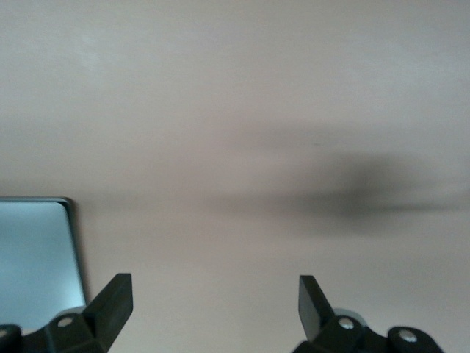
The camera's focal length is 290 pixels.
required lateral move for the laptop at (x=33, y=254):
left
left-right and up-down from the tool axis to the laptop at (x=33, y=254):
left: 272 millimetres and down: 73 millimetres
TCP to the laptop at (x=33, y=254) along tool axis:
225 millimetres
